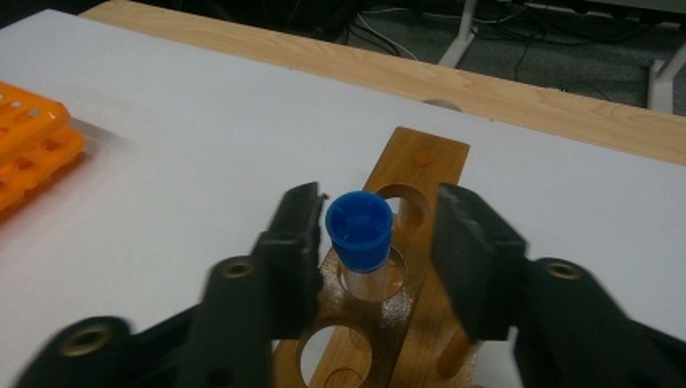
**Question:** Find which of pixel (x=109, y=290) and pixel (x=643, y=83) lies farther from the camera.
a. pixel (x=643, y=83)
b. pixel (x=109, y=290)
**Answer:** a

**Question:** Please report the distance between the lens and pixel (x=656, y=149).
a. 0.64m
b. 0.29m
**Answer:** b

**Question:** In this image, is pixel (x=283, y=222) over 0.2m away from the camera?
a. No
b. Yes
**Answer:** a

**Question:** In terms of distance to the camera, which is greater: pixel (x=531, y=159) or pixel (x=542, y=73)?
a. pixel (x=542, y=73)
b. pixel (x=531, y=159)
**Answer:** a

